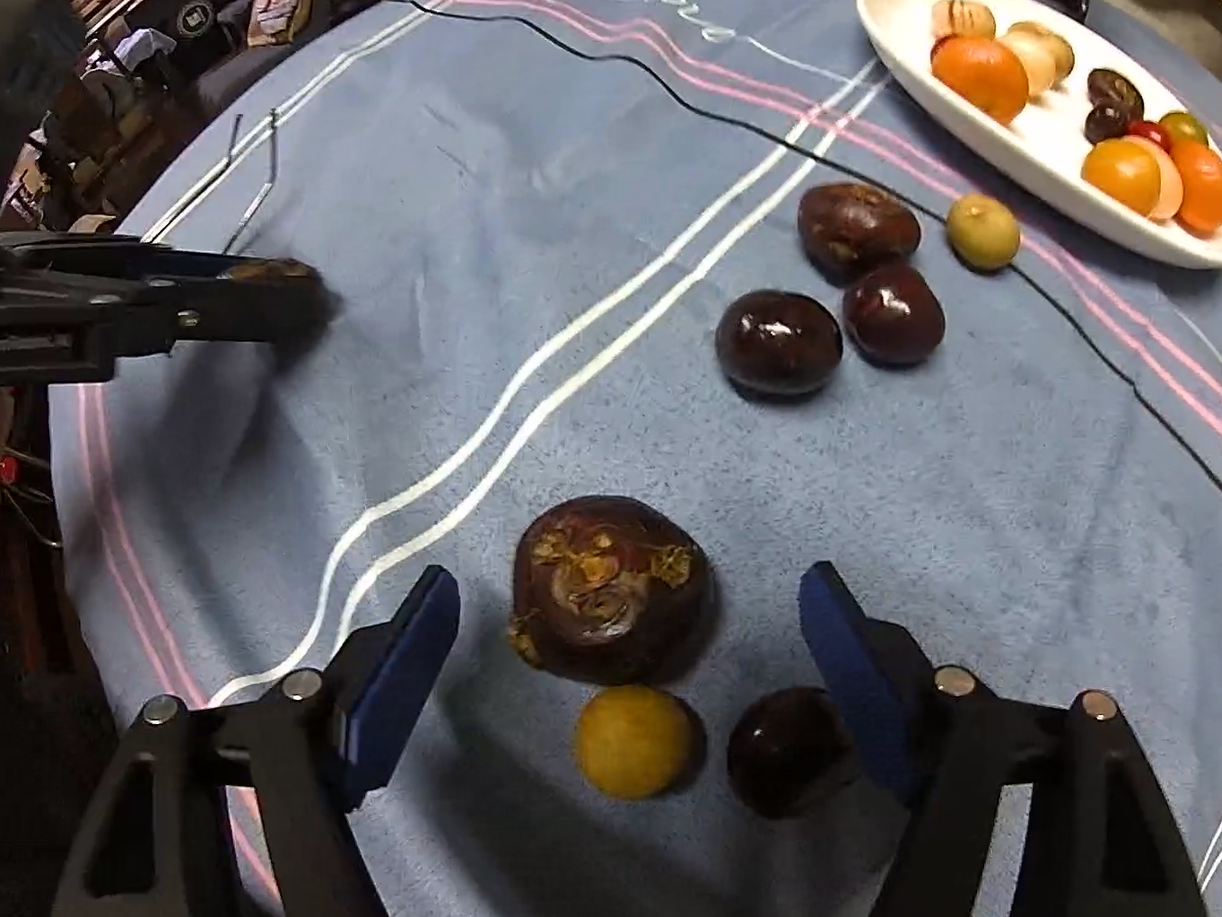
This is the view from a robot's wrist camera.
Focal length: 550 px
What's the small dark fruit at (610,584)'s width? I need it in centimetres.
4.4 centimeters
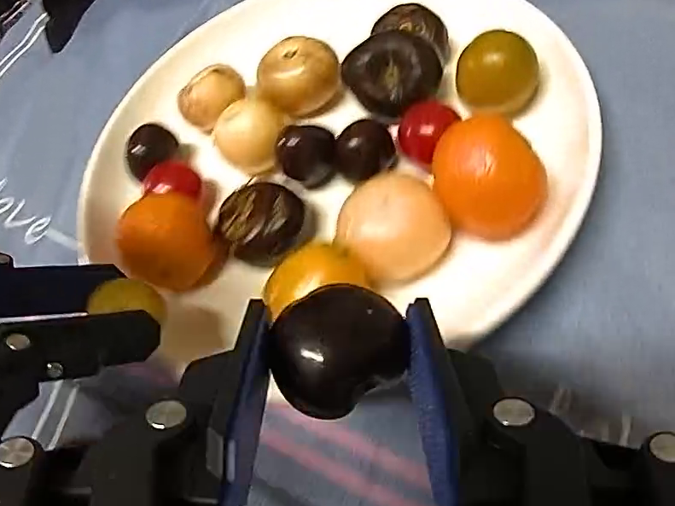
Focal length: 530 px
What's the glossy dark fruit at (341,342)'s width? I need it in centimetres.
3.2 centimeters
